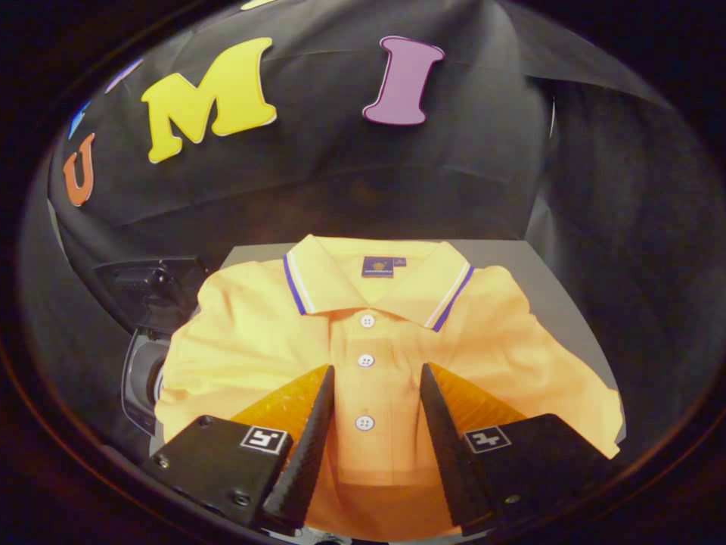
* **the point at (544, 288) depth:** 17.7 centimeters
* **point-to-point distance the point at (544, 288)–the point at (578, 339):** 6.6 centimeters
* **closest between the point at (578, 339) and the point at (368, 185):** The point at (578, 339)
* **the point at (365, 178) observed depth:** 51.8 centimeters
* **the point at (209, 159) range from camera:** 42.4 centimeters
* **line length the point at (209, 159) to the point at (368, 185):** 40.2 centimeters
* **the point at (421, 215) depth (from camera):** 57.0 centimeters
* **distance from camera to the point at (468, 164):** 46.3 centimeters
